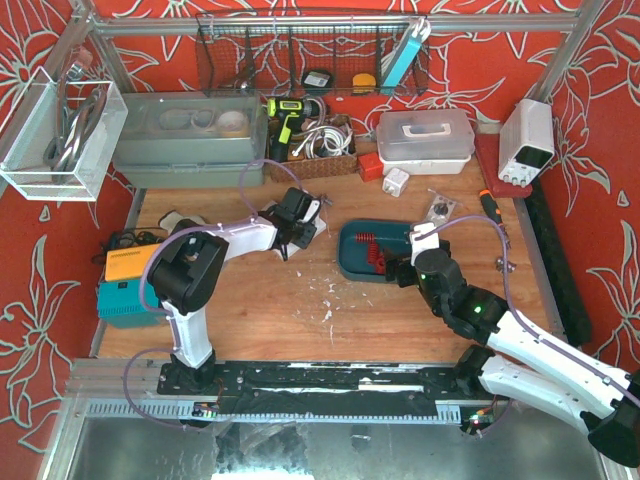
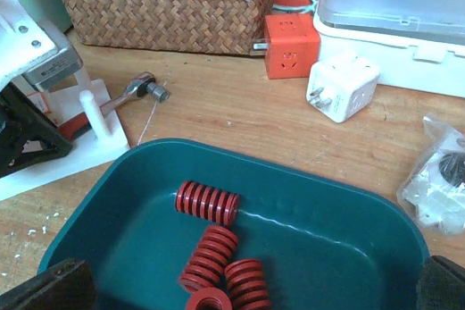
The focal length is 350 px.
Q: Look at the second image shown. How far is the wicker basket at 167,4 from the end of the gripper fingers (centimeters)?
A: 40
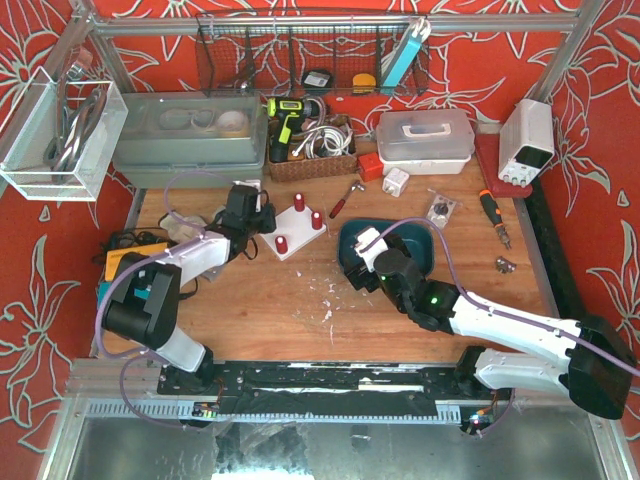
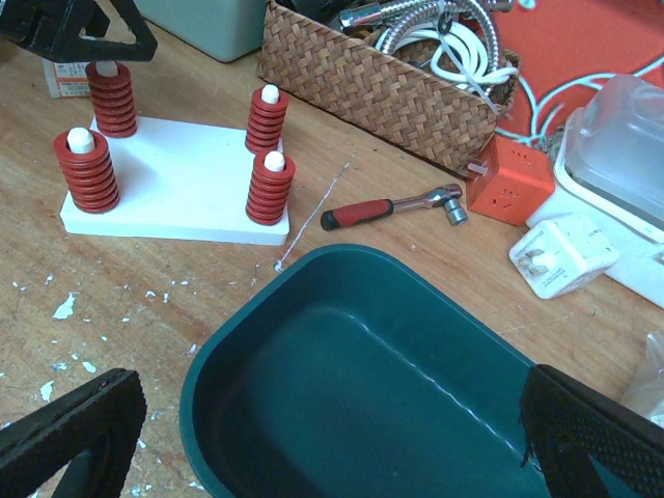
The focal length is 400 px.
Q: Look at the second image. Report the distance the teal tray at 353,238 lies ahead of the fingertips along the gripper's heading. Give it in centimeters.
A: 16
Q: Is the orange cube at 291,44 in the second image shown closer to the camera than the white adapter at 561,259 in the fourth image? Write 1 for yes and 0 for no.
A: 0
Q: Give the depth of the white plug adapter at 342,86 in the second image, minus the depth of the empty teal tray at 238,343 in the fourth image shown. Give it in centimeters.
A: 14
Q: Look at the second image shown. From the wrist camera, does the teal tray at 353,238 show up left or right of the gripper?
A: right
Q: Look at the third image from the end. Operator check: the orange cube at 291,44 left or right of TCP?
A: right
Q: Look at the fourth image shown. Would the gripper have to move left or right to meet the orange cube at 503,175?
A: right
